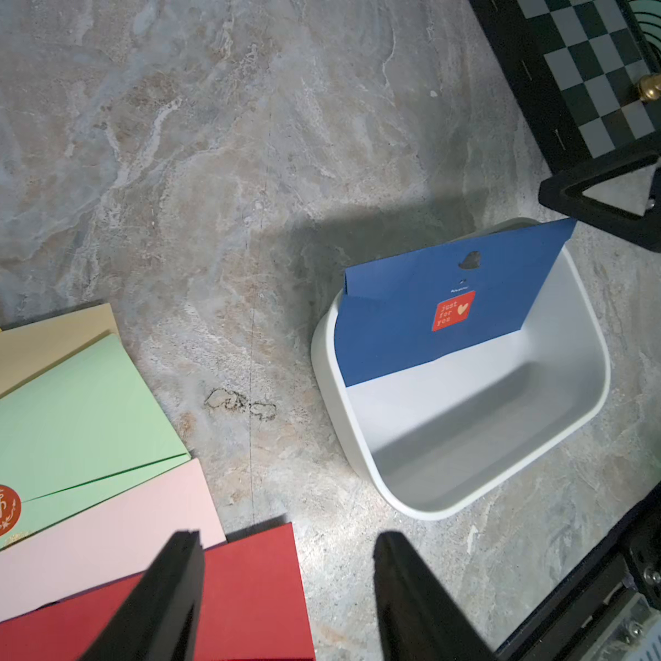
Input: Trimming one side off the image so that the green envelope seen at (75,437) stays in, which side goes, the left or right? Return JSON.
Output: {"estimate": "right"}
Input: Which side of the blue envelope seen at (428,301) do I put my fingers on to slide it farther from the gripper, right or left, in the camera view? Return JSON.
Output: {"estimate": "left"}
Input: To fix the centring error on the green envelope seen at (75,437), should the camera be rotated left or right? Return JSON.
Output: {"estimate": "left"}
